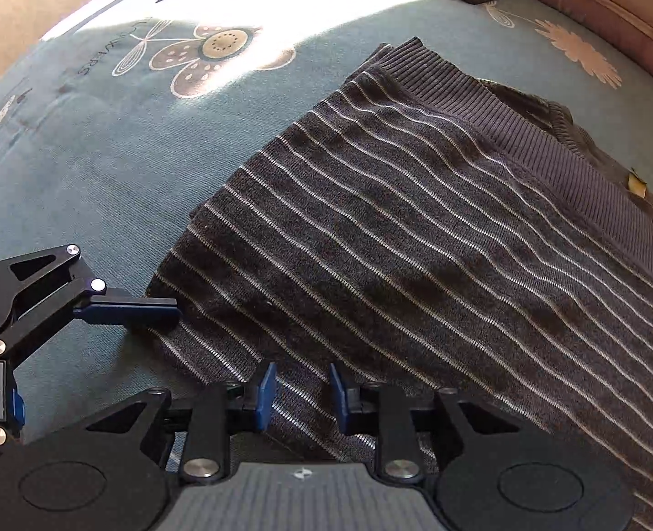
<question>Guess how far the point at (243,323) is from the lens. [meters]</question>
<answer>0.163 m.</answer>
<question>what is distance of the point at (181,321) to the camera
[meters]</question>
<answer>0.165 m.</answer>
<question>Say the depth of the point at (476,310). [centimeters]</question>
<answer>16.0 cm.</answer>
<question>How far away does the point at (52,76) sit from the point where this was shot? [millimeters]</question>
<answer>343 mm.</answer>
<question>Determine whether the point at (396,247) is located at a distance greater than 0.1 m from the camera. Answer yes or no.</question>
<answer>Yes.</answer>
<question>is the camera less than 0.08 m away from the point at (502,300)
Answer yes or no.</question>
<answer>No.</answer>
